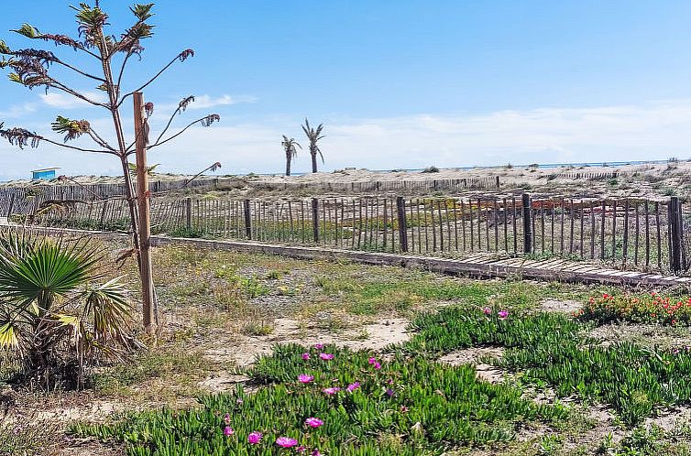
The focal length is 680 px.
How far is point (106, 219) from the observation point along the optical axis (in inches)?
852

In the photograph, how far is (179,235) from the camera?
58.1ft

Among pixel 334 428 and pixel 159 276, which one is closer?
pixel 334 428

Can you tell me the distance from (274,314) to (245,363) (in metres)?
2.22

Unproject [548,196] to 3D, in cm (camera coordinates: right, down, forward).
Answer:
(609, -95, 2028)

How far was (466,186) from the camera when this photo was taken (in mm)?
39406

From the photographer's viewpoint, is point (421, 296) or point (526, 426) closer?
point (526, 426)

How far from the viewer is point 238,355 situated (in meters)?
6.48

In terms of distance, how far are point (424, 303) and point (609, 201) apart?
4.43m

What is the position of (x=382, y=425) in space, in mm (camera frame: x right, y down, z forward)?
(235, 1248, 4273)

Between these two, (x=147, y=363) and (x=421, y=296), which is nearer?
(x=147, y=363)

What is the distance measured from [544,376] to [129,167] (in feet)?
14.8

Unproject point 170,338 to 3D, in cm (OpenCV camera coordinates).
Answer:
(-182, 115, 703)

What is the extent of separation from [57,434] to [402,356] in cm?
292

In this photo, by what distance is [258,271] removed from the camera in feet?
39.2

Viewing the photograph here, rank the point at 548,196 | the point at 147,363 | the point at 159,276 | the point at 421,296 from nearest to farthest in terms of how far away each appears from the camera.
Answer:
the point at 147,363 → the point at 421,296 → the point at 159,276 → the point at 548,196

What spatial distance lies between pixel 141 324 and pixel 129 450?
3614mm

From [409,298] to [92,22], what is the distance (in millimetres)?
4986

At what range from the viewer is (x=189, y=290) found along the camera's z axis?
9938 millimetres

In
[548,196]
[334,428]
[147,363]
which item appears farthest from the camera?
[548,196]

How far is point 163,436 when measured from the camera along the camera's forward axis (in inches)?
161

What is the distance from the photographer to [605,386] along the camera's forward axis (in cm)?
484

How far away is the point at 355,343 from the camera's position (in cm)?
679
